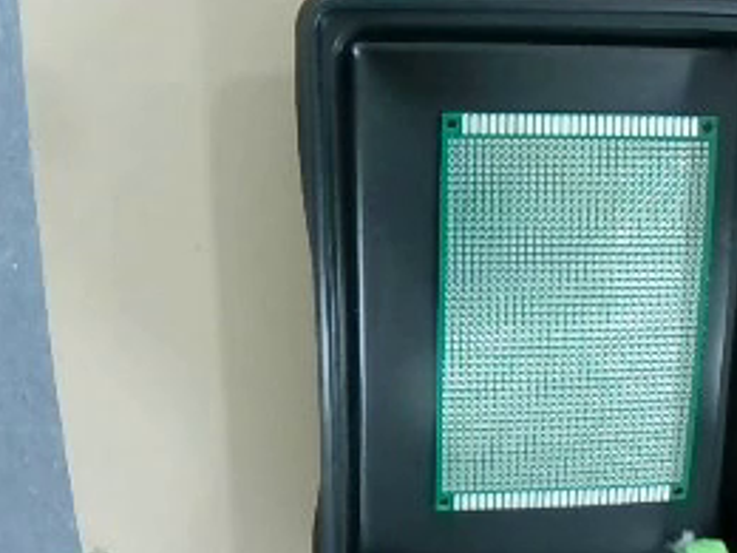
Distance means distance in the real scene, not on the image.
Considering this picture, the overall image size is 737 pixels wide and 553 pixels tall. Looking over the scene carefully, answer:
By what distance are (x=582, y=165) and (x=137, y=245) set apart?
126 millimetres

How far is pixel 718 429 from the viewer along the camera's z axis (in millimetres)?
296

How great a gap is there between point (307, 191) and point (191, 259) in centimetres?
5.2

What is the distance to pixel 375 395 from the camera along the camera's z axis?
0.29 m

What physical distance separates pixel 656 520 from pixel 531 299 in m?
0.09

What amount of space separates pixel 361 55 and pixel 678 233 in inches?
4.07

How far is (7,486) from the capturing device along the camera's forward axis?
1.23 meters

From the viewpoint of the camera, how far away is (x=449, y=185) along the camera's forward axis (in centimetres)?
27.8

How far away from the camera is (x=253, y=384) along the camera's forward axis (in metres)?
0.29

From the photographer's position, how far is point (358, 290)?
27.7 centimetres

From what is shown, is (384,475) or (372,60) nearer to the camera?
(372,60)

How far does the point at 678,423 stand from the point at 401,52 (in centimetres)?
13.8

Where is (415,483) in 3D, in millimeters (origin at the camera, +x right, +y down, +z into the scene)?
(14, 61, 300)

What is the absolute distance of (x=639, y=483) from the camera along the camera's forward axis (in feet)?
0.99

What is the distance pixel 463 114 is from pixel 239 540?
0.14 m

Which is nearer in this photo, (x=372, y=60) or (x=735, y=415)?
(x=372, y=60)

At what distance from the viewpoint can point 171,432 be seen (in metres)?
0.30

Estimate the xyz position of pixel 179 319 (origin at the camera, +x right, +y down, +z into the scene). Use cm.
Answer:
(-5.3, 1.2, 28.7)

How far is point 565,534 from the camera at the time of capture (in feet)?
1.01

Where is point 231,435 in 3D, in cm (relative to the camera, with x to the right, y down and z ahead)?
(-4.0, 4.7, 29.7)
